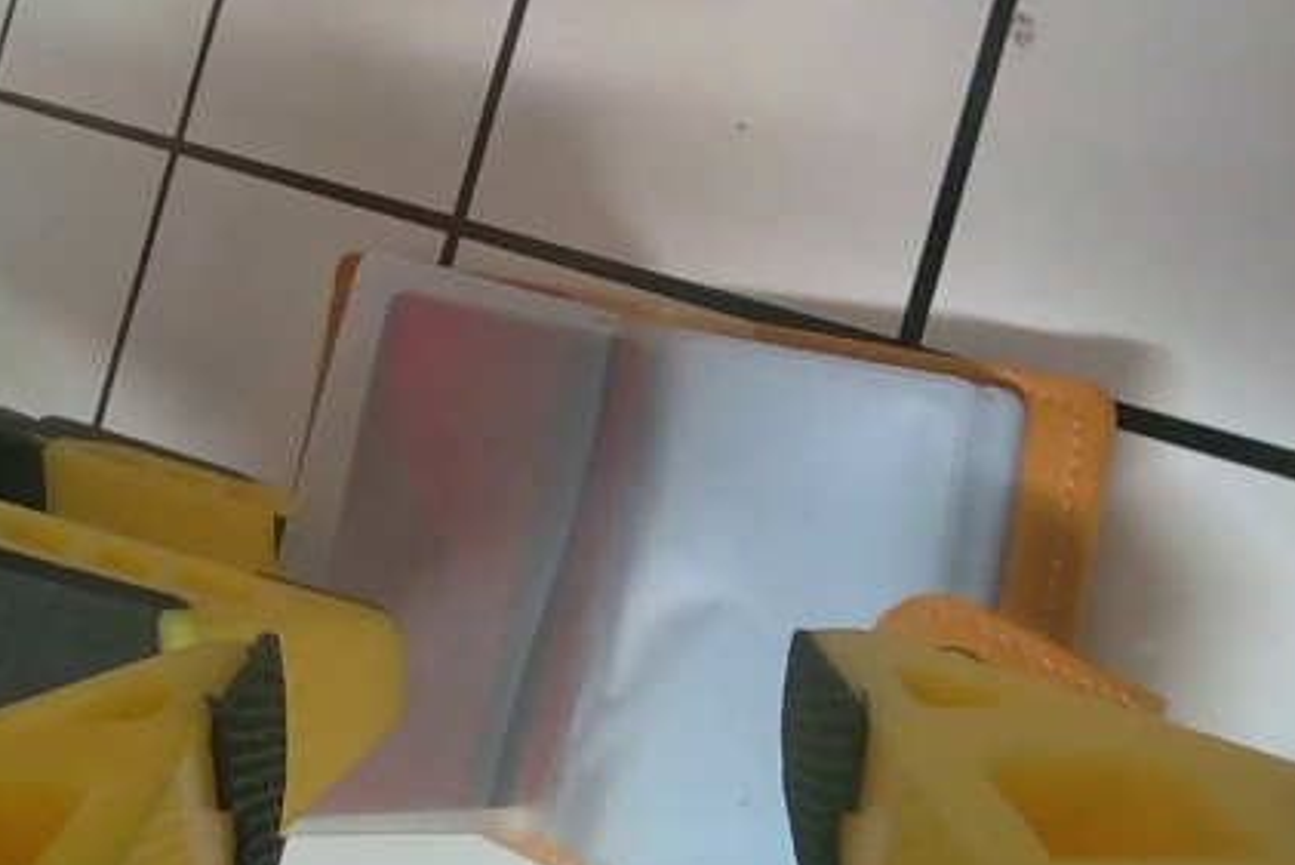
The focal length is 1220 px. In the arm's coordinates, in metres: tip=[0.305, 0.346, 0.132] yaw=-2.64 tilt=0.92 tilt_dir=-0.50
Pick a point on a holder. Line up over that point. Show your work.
Holder: pixel (755, 549)
Spot straight below the gripper: (982, 640)
Gap right in the image ≈ -0.031 m
Gap up in the image ≈ 0.015 m
Image right, in the arm's axes = (cos(yaw), sin(yaw)) = (cos(-2.64), sin(-2.64)) = (-0.877, -0.481)
Image up, in the arm's axes = (-sin(yaw), cos(yaw)) = (0.481, -0.877)
Move = gap right × image right + gap up × image up = -0.031 × (-0.877, -0.481) + 0.015 × (0.481, -0.877) = (0.034, 0.002) m
Goal = tip + move = (0.305, 0.346) + (0.034, 0.002) = (0.339, 0.348) m
Length of the move = √(0.034² + 0.002²) = 0.034 m
Lined up before the move (within 0.02 m)? 0.034 ≥ 0.02, so no
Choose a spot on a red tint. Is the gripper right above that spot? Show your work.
Red tint: pixel (493, 423)
Spot straight below the gripper: (982, 640)
Gap right in the image ≈ -0.066 m
Gap up in the image ≈ 0.036 m
Image right, in the arm's axes = (cos(yaw), sin(yaw)) = (cos(-2.64), sin(-2.64)) = (-0.877, -0.481)
Image up, in the arm's axes = (-sin(yaw), cos(yaw)) = (0.481, -0.877)
Move = gap right × image right + gap up × image up = -0.066 × (-0.877, -0.481) + 0.036 × (0.481, -0.877) = (0.075, 0.000) m
Goal = tip + move = (0.305, 0.346) + (0.075, 0.000) = (0.380, 0.346) m
Length of the move = √(0.075² + 0.000²) = 0.075 m
Lined up (within 0.02 m)? 0.075 ≥ 0.02, so no
